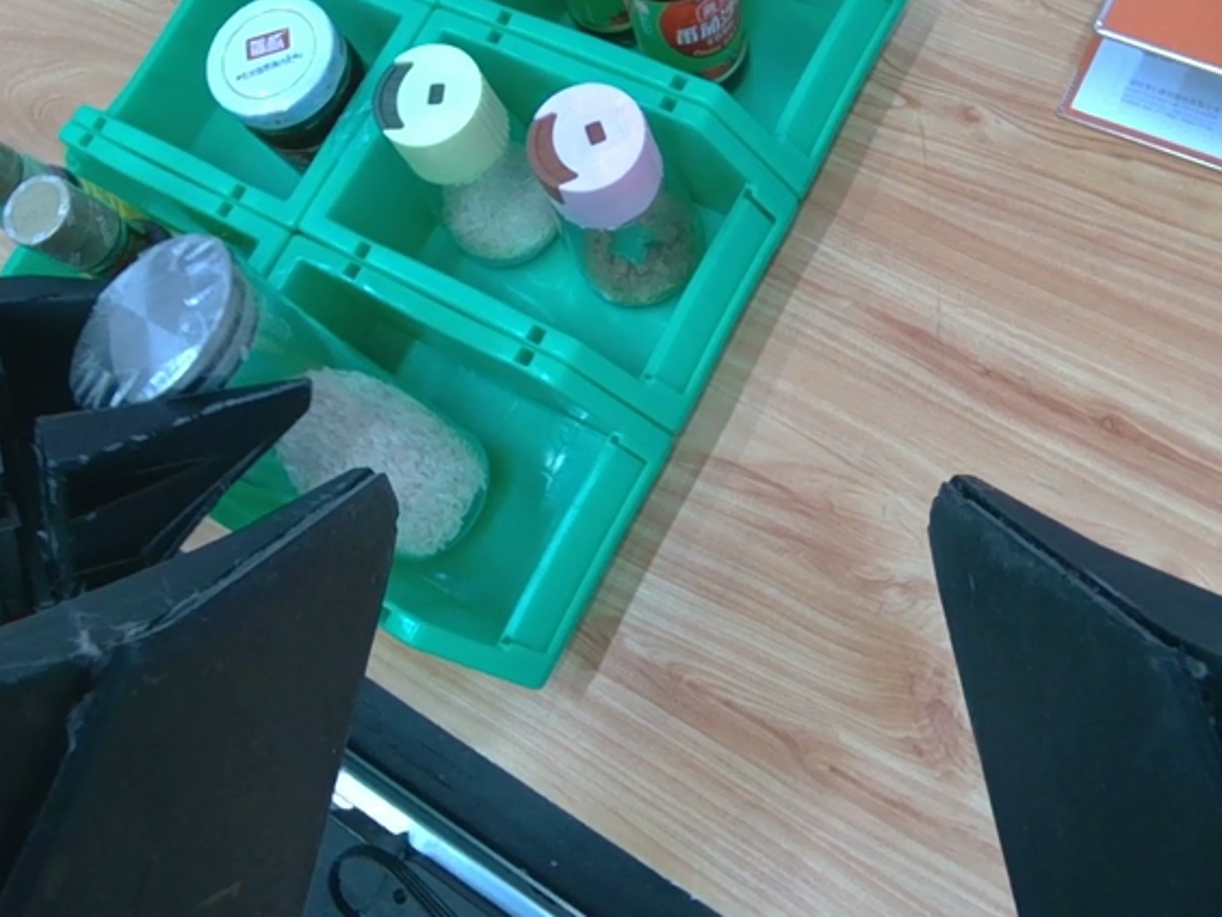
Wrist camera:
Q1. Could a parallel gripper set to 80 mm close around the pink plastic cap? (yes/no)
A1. yes

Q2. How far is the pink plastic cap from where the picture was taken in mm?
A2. From the lens, the pink plastic cap is about 351 mm away.

